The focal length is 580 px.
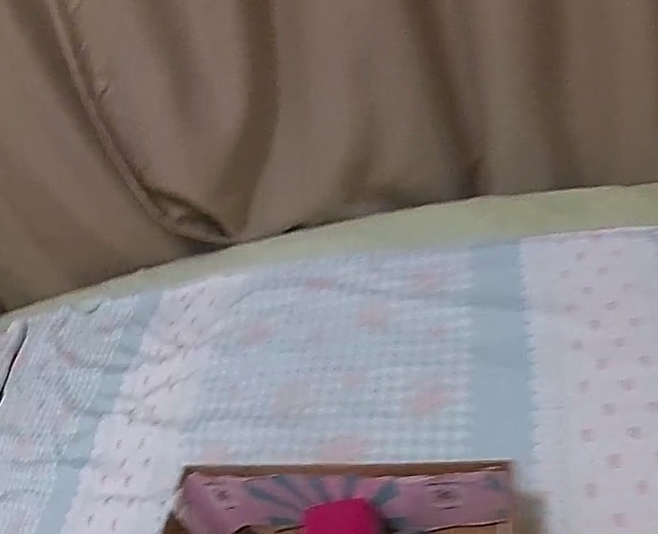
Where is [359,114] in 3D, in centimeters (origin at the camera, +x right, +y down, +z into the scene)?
(3.7, -23.1, 84.6)

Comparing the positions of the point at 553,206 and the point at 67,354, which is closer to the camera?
the point at 553,206

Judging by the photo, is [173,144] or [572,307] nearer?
[572,307]

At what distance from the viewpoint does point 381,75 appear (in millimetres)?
814

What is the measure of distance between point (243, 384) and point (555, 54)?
0.630 metres

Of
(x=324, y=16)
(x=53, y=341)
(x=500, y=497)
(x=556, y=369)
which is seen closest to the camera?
(x=500, y=497)

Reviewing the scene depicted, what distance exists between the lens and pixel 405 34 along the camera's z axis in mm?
771

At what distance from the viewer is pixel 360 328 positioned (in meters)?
0.712

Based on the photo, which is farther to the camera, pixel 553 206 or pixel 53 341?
pixel 53 341

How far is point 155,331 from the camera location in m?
0.889

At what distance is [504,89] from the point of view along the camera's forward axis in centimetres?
79.2

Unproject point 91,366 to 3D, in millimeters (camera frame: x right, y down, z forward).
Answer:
(-403, 141, 893)

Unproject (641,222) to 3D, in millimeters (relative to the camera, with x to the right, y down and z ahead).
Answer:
(416, -78, 701)

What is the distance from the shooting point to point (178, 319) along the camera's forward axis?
0.887m

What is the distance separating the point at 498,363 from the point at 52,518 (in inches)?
23.87

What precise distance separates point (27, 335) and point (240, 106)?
65.4cm

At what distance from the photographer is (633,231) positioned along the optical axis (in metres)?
0.684

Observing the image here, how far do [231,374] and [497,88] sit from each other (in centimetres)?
54.3

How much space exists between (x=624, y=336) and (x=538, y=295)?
123 millimetres

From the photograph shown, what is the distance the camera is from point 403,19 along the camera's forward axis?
759 mm

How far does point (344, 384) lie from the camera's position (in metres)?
0.648

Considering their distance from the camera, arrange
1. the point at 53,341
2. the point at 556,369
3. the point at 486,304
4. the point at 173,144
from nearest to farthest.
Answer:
1. the point at 556,369
2. the point at 486,304
3. the point at 173,144
4. the point at 53,341

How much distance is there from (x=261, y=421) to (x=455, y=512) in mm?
281
